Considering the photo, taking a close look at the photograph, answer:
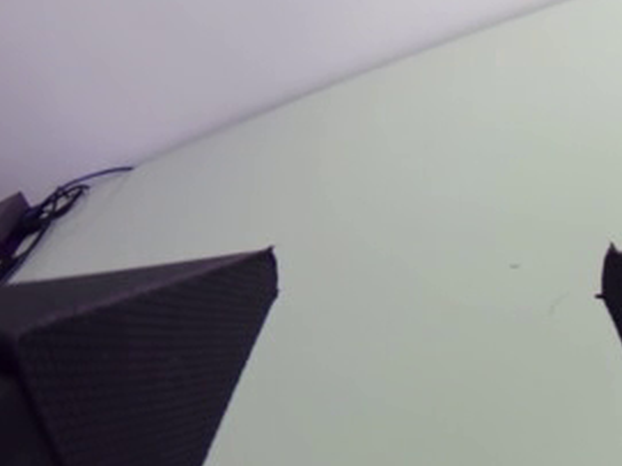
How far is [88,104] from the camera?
2.493 feet

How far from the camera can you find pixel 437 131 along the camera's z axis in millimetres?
499

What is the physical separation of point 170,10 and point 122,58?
0.106m

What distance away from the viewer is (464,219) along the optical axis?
0.369m

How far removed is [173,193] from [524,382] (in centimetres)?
50.5

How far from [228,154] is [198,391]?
0.615 metres

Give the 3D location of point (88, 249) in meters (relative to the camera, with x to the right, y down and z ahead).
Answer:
(-0.278, 0.031, 0.610)

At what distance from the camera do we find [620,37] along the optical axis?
501 mm

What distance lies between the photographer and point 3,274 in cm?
65.1

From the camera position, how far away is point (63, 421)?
5.8 cm

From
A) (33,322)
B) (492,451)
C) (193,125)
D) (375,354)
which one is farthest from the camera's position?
(193,125)

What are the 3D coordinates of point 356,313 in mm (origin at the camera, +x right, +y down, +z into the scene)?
(28, 53, 338)

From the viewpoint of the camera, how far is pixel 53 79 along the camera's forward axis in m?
0.734

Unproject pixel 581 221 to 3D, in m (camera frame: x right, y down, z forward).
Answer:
(0.175, -0.003, 0.309)

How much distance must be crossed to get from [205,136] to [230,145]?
10.1 centimetres

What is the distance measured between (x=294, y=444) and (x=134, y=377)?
0.223 meters

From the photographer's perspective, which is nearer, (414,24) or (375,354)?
(375,354)

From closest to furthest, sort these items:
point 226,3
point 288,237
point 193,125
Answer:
1. point 288,237
2. point 226,3
3. point 193,125

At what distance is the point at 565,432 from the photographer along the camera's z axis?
206 mm

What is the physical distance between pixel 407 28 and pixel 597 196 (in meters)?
0.498

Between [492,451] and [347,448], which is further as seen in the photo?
[347,448]

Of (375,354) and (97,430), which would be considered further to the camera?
(375,354)

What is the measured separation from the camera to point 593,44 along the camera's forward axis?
515mm
